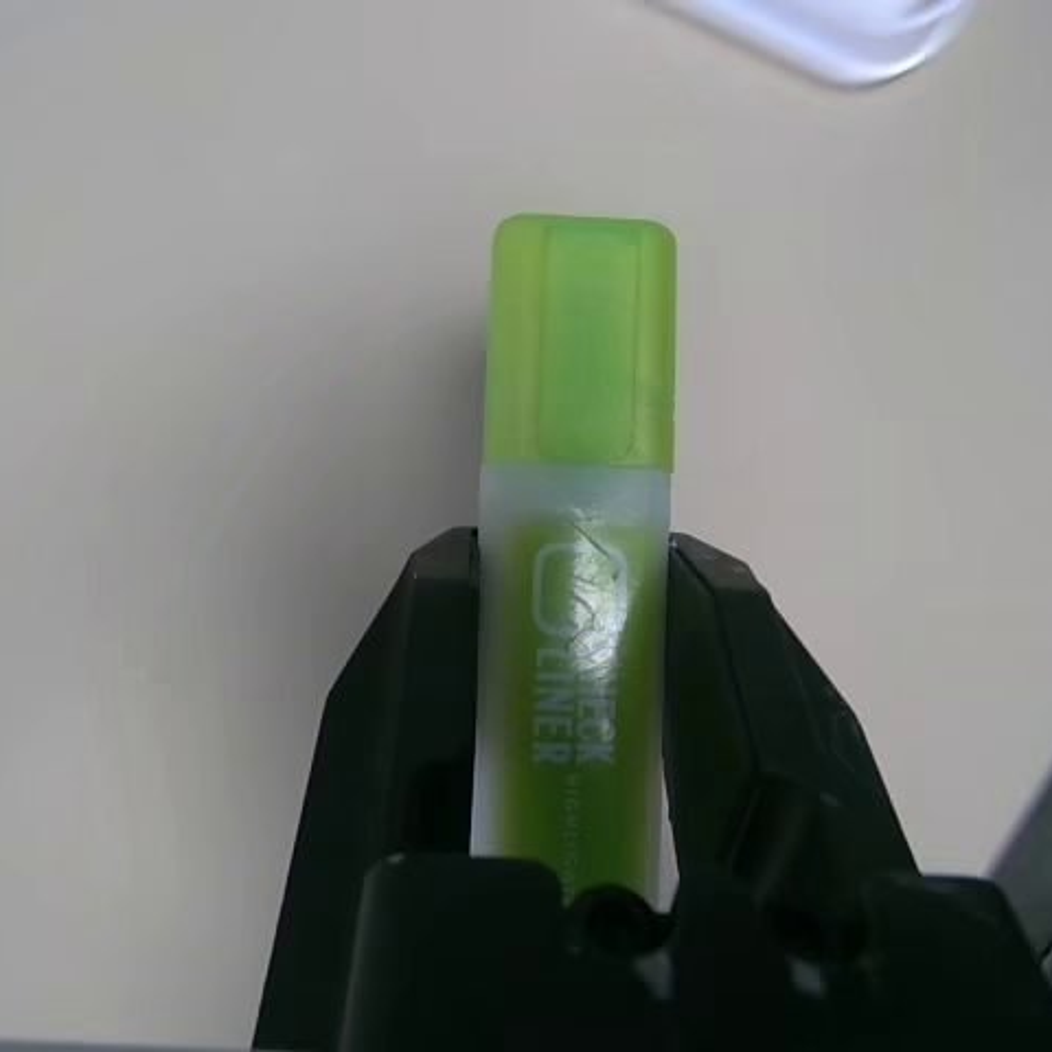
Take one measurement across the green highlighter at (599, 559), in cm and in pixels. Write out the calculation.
Real size ≈ 2.3 cm
Edge pixels: (481, 556), (668, 561)
Size in the image = √((668 − 481)² + (561 − 556)²) = 187 px
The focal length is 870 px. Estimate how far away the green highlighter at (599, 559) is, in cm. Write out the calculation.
Distance = focal length × real size / size in the image = 870 × 2.3 / 187 = 10.7 cm
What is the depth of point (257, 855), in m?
0.165
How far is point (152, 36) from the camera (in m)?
0.185
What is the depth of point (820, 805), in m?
0.075
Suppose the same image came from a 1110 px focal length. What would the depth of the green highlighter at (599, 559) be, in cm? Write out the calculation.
Distance = focal length × real size / size in the image = 1110 × 2.3 / 187 = 13.7 cm
